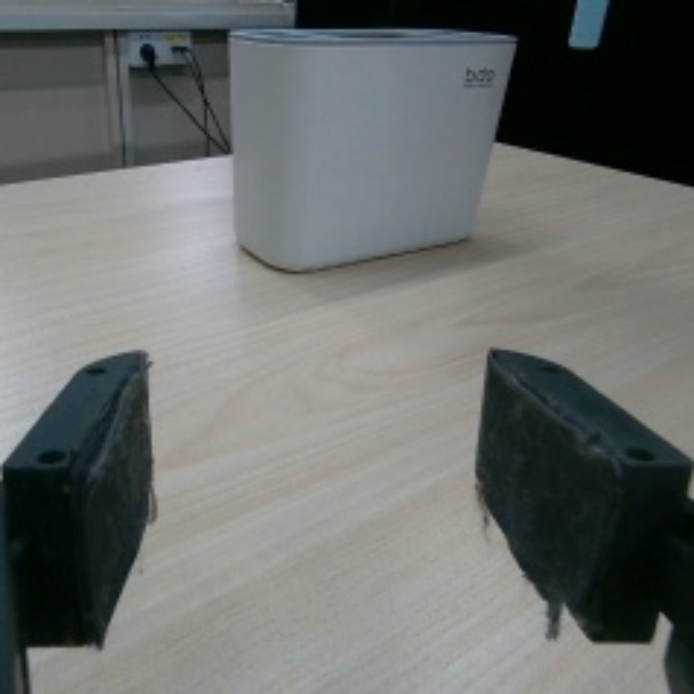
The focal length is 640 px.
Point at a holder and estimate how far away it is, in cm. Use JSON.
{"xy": [365, 144], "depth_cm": 31.1}
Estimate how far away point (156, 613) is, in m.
0.153
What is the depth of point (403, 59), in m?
0.297
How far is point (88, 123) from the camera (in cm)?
158.4
